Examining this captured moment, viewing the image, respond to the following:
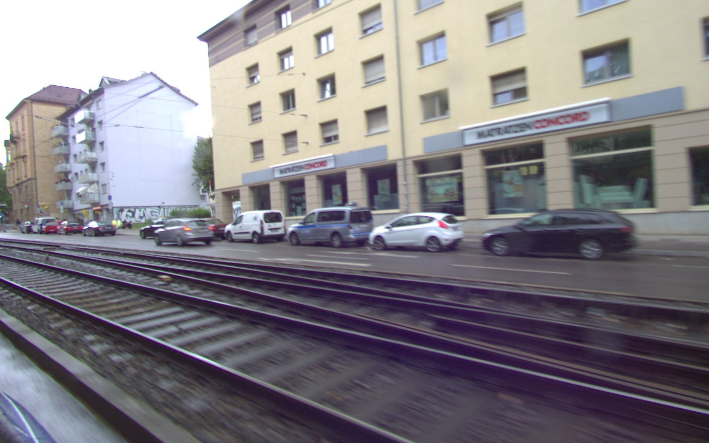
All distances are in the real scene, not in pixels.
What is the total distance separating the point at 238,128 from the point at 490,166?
67.1ft

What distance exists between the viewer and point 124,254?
54.6 ft

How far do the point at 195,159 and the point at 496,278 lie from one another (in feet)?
190

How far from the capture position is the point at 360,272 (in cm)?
893

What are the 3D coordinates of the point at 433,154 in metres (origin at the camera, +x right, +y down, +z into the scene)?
(3.97, -3.28, 20.91)

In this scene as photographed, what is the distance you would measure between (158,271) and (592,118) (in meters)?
16.2

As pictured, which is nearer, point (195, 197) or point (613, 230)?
point (613, 230)

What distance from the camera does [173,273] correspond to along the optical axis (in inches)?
393

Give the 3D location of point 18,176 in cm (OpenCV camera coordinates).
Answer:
(-5679, -733, 7037)

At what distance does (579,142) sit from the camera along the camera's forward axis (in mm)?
16799

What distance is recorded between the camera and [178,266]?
11.2m

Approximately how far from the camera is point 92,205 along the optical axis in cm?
5721

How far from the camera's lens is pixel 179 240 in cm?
2216

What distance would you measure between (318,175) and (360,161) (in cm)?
388

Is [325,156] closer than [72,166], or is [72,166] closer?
[325,156]

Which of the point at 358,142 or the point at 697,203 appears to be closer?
the point at 697,203

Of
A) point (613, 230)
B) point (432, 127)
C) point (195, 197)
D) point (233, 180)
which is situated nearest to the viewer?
point (613, 230)

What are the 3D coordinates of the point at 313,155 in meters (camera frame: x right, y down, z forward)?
(-2.62, -4.12, 26.73)

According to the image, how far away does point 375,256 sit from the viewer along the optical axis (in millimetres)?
13588

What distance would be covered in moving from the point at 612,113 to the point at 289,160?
62.2ft

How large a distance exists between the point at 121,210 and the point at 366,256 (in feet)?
165

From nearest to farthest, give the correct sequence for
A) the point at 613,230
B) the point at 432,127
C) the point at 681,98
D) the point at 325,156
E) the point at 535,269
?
the point at 535,269 → the point at 613,230 → the point at 681,98 → the point at 432,127 → the point at 325,156

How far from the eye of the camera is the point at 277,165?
2873cm
